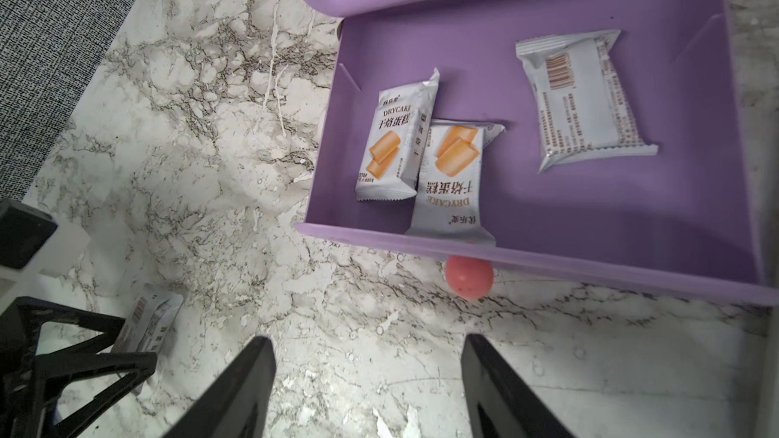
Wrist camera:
How far left/right, up/down and in/out from the fingertips is the purple bottom drawer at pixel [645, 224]? Reply in plain English.
Expressed in the hand's own frame, the displacement to the purple bottom drawer is 15cm to the right, 0cm up and 7cm forward.
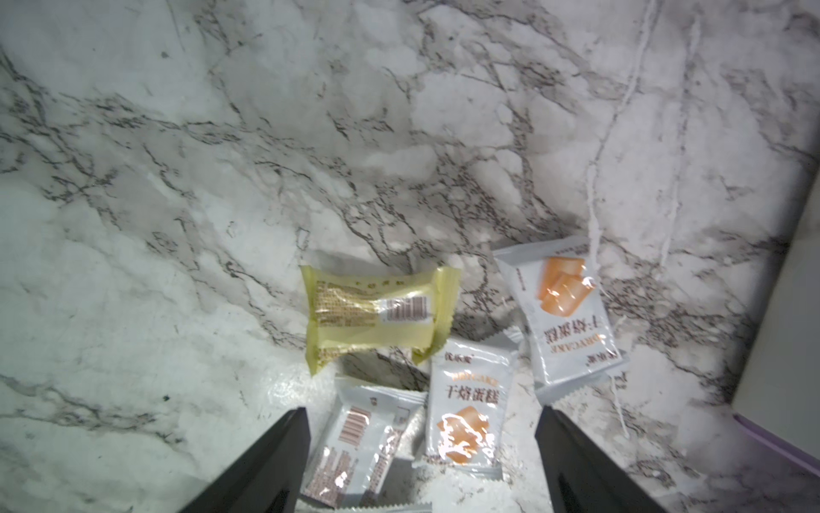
How far left/right, up/down and in/out from the fingertips is the packet at pixel [368, 312]? Reply in plain English.
Expressed in the hand's own frame, the displacement to the packet at pixel [368, 312] is 3cm to the left, 0cm up and 6cm forward.
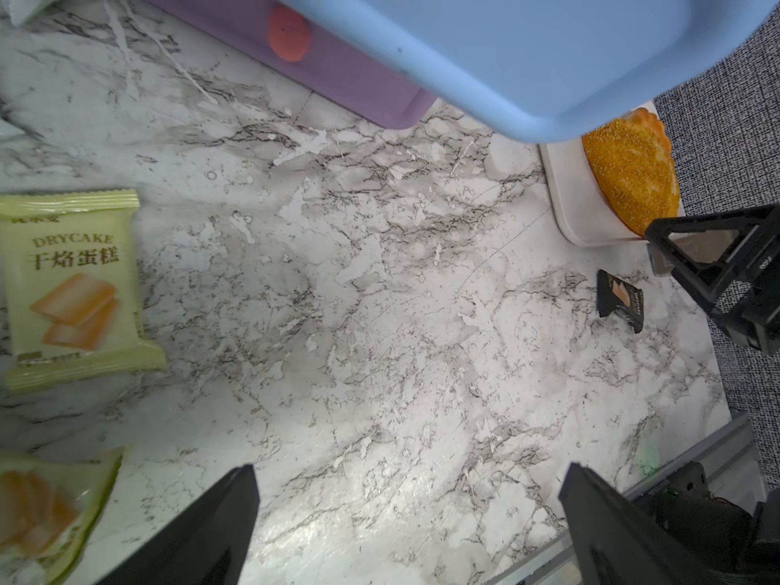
How far left/right, up/down and in/out from the fingertips is the packet at pixel [65, 236]? Reply in plain English.
Expressed in the hand's own frame, the displacement to the packet at pixel [65, 236] is 15cm to the left, 4cm up and 8cm forward.
